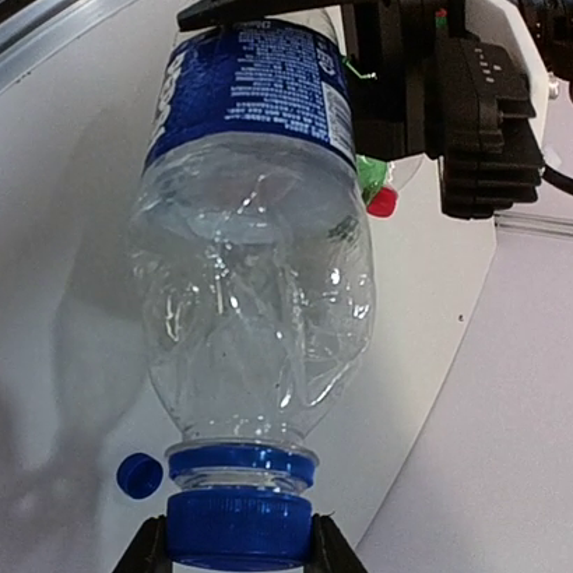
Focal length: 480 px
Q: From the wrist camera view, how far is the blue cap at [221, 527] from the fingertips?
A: That's about 1.8 cm.
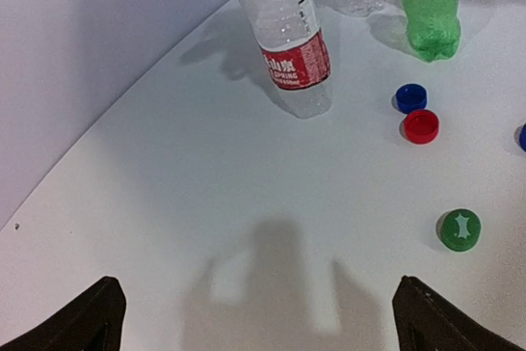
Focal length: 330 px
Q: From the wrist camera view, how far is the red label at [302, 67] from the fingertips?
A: That's about 22.8 cm.
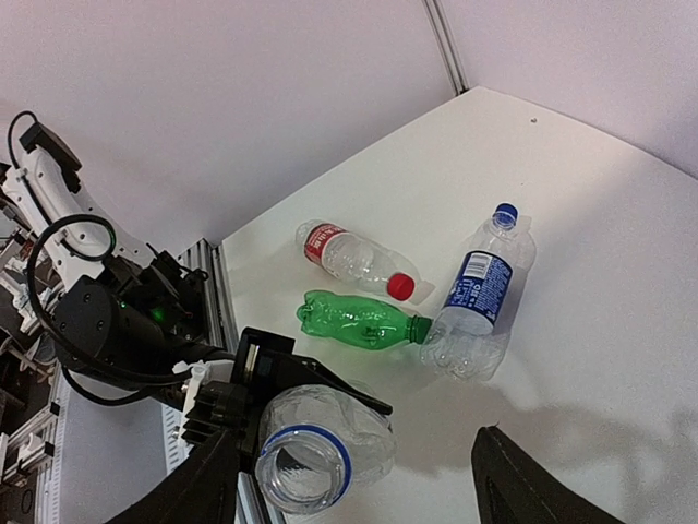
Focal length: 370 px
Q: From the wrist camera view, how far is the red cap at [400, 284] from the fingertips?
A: That's about 35.0 cm.
